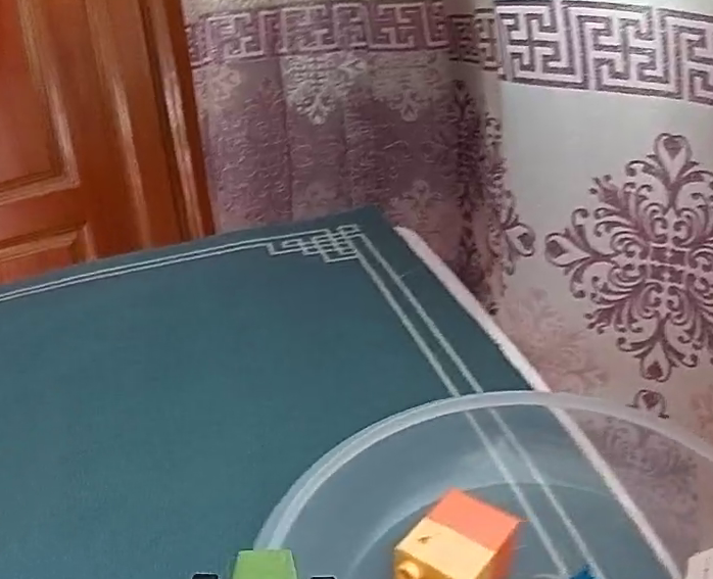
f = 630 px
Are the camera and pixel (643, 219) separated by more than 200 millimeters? yes
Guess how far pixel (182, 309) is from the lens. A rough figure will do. 456 millimeters
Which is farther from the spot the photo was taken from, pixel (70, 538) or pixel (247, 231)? pixel (247, 231)
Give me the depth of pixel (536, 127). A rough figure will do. 341 millimeters
